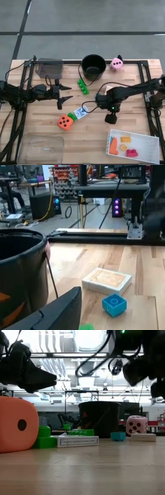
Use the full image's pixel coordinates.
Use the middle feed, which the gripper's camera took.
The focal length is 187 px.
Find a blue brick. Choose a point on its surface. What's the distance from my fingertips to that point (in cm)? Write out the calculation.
Where the fingertips would meet: pixel (125, 293), depth ≈ 11.0 cm
Blue brick: pixel (114, 303), depth ≈ 33.0 cm
Forward = object depth - fingertip depth = 33.0 - 11.0 = 22.0 cm
Right of the fingertips ≈ 0.0 cm
Down from the fingertips ≈ 5.7 cm
Straight-line distance = sqrt(forward^2 + right^2 + down^2) = sqrt(22.0^2 + 0.0^2 + 5.7^2) = 22.7 cm
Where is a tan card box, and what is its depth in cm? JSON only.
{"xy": [106, 280], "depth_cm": 40.5}
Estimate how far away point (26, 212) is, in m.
4.67
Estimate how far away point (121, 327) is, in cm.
30.9
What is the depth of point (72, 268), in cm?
49.9
